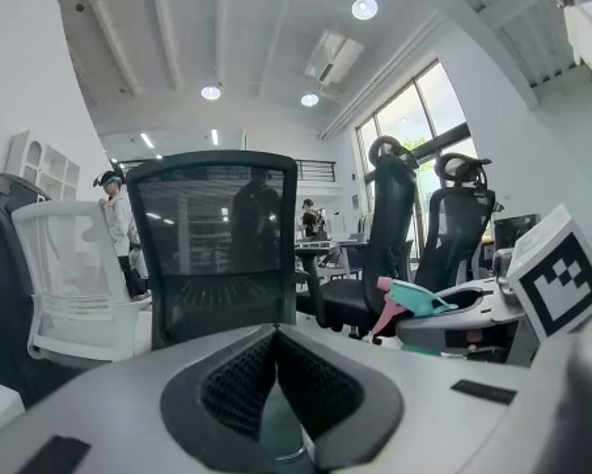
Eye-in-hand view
For this image, is pixel (345, 207) less than 4.1 meters away from the camera?
A) Yes
B) No
=> B
How far off is pixel (388, 76) from whoever took this picture?
A) 7.30 meters
B) 3.49 meters
=> B
how far is it pixel (345, 207) to pixel (419, 139)
A) 0.88 meters
B) 1.60 meters
C) 2.88 meters
=> C
